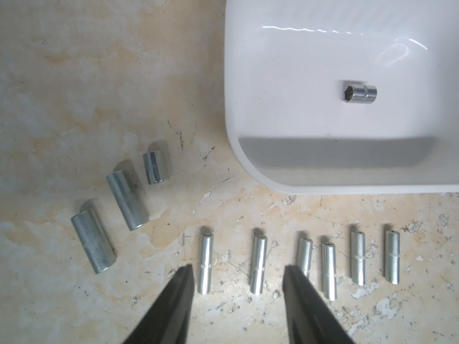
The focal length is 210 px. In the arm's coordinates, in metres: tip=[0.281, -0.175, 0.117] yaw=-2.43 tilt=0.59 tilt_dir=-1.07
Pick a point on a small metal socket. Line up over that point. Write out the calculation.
Small metal socket: pixel (87, 225)
Spot straight below the gripper: (229, 225)
Offset right in the image: about -0.115 m
Offset up in the image: about 0.006 m
Image right, in the arm's axes = (cos(yaw), sin(yaw)) = (cos(-2.43), sin(-2.43)) = (-0.757, -0.653)
Image up, in the arm's axes = (-sin(yaw), cos(yaw)) = (0.653, -0.757)
Move = offset right * image right + offset up * image up = -0.115 * (-0.757, -0.653) + 0.006 * (0.653, -0.757) = (0.091, 0.071) m
Goal = tip + move = (0.281, -0.175) + (0.091, 0.071) = (0.372, -0.104) m
Distance to move = sqrt(0.091^2 + 0.071^2) = 0.115 m
Already lined up (within 0.02 m)? 0.115 >= 0.02, so no
